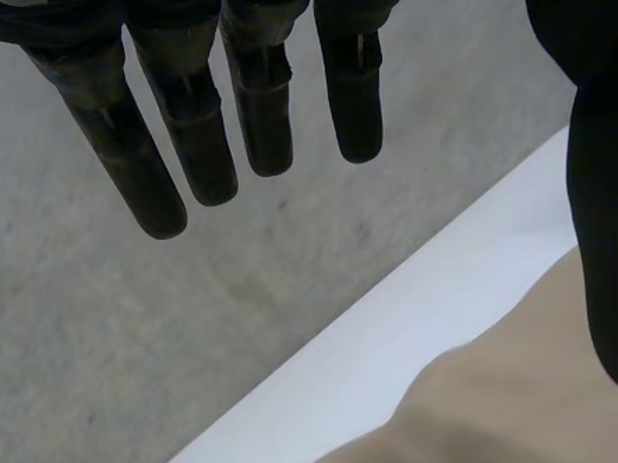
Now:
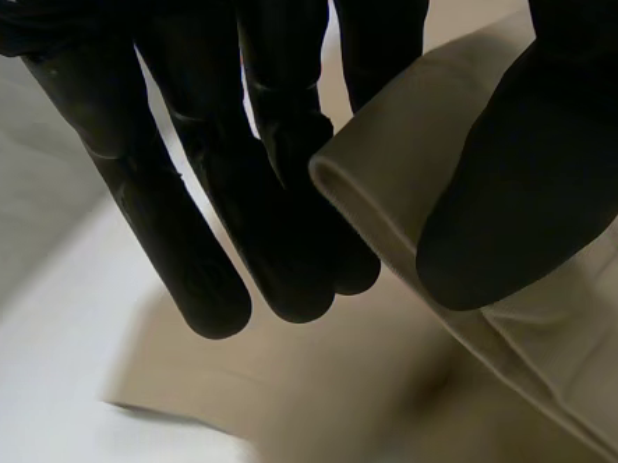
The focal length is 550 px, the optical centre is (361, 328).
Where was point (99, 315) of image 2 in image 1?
out of view
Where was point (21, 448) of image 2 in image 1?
out of view
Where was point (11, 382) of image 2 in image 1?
out of view
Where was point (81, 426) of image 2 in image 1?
out of view
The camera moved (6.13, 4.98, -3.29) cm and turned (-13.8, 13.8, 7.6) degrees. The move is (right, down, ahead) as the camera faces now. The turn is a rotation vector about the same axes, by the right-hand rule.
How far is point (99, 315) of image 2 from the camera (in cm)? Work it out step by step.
Same point in image 1: out of view, so can't triangulate
Depth by eye ≈ 49.3 cm
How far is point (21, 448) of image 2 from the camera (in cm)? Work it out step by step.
Same point in image 1: out of view, so can't triangulate
Depth by eye ≈ 41.6 cm
